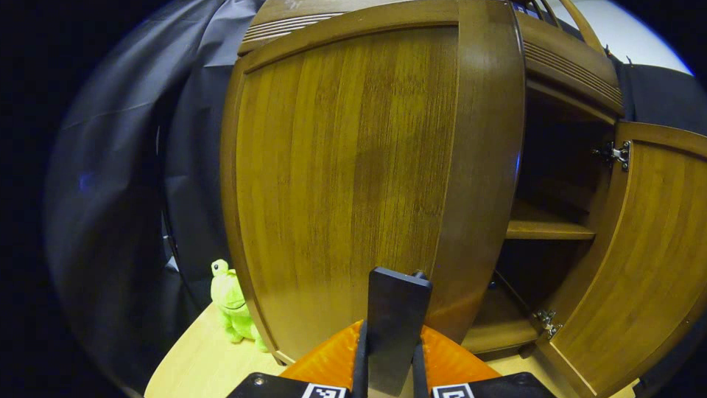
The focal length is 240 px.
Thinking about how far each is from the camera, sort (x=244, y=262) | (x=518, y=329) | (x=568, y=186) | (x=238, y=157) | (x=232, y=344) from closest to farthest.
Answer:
(x=238, y=157), (x=244, y=262), (x=568, y=186), (x=518, y=329), (x=232, y=344)

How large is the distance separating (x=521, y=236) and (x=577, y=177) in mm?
202

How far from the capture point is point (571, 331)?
208 millimetres

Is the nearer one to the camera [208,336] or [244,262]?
[244,262]

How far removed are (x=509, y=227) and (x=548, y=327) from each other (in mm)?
298

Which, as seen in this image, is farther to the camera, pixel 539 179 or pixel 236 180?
pixel 539 179

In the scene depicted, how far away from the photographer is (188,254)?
1.839ft

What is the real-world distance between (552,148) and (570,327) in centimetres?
39.4

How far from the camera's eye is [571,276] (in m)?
0.256

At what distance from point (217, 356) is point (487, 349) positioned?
1.865 feet

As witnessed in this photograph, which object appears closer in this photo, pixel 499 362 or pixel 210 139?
pixel 499 362

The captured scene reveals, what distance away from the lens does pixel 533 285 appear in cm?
37.1

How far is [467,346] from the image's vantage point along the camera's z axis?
309 mm

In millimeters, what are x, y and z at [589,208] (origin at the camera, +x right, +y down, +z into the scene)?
(360, 5, 227)

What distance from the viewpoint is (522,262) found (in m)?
0.443

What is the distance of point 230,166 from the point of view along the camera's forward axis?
0.694 feet

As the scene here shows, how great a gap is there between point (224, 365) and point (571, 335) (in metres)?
0.694

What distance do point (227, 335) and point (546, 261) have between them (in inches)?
28.78

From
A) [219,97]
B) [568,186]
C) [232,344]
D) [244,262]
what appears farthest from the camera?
[219,97]

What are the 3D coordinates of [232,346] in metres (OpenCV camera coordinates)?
(-0.301, 0.370, 0.392)

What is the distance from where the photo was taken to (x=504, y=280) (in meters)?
0.500

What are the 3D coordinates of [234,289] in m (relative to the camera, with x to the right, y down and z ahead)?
(-0.236, 0.187, 0.382)

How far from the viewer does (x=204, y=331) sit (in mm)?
416
